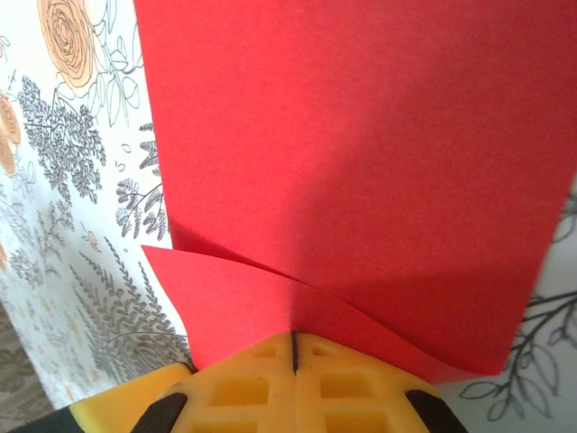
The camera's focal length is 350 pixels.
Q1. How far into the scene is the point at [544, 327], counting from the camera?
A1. 5.4 centimetres

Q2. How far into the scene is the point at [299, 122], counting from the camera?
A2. 7.1 centimetres

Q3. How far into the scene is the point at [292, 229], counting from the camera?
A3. 8.1 centimetres

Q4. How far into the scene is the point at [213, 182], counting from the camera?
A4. 9.4 centimetres

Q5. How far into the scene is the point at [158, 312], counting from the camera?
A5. 14.6 centimetres

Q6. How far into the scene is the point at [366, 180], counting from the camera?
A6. 6.6 centimetres

